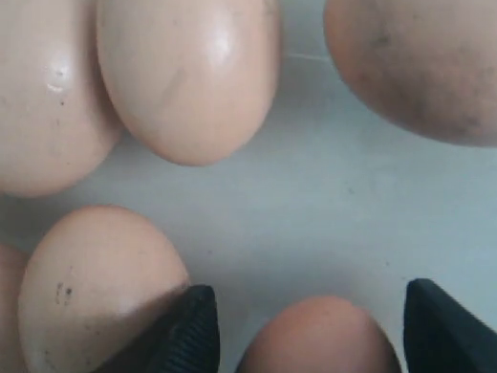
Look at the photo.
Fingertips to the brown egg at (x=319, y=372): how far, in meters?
The straight-line distance between the gripper tips and the brown egg at (x=319, y=372) is 0.026 m.
